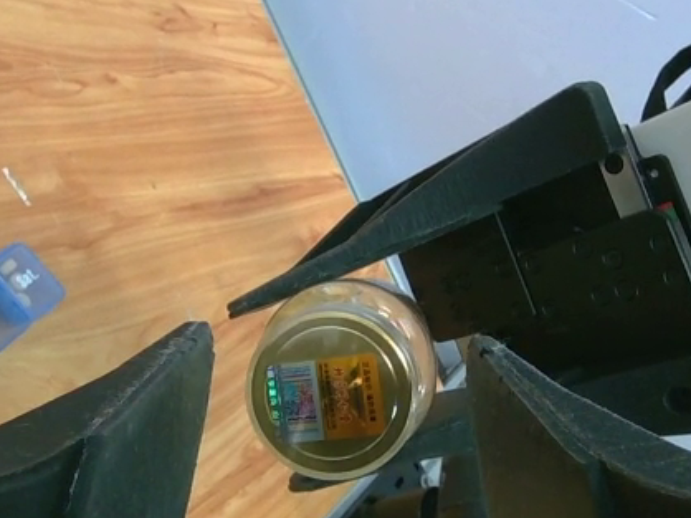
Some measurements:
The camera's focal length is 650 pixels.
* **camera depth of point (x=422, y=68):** 29 in
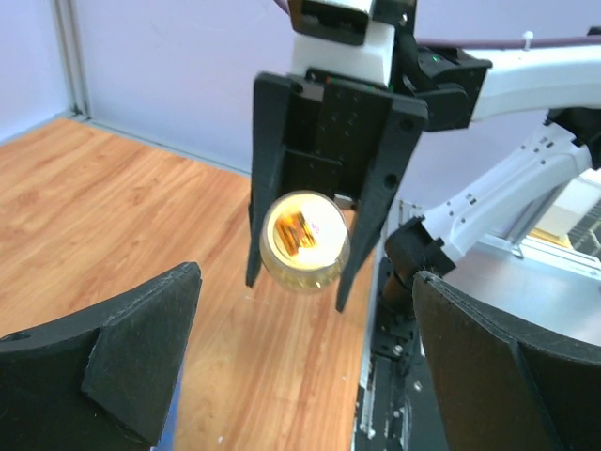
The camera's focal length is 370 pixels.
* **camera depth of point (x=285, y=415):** 16 in
